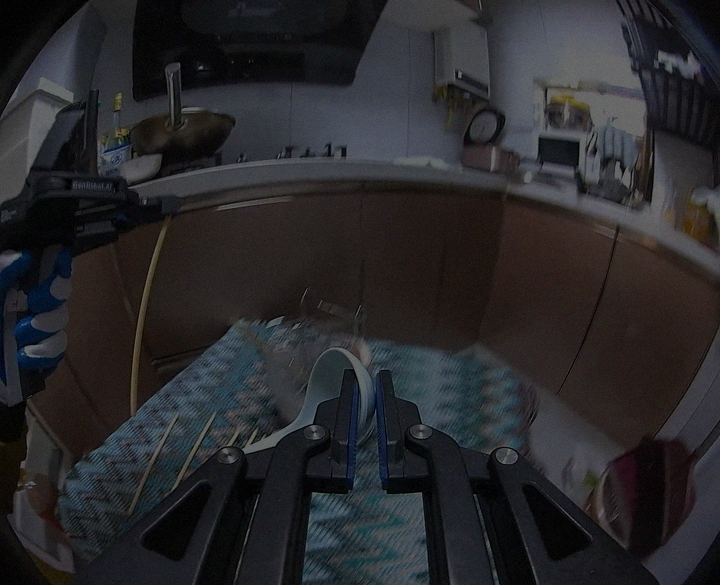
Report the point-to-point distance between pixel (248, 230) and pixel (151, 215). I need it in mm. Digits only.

344

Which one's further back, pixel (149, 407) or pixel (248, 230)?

pixel (248, 230)

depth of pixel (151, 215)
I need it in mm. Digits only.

181

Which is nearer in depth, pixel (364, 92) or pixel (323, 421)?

pixel (323, 421)

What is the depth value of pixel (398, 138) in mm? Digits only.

1166

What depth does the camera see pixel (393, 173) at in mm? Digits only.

615

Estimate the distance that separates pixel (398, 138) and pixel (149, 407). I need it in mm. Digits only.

1389

